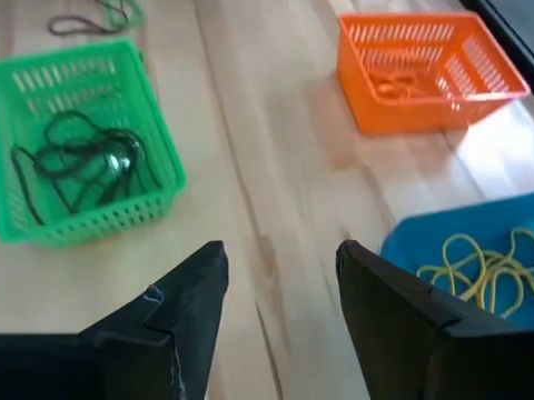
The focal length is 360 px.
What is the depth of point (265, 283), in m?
0.266
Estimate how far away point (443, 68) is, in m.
0.395
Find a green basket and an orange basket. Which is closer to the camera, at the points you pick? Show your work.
Green basket: pixel (88, 79), depth ≈ 30.4 cm
Orange basket: pixel (428, 76), depth ≈ 39.3 cm
Compare the depths: 30.4 < 39.3
Closer to the camera: green basket
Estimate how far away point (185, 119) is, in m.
0.331
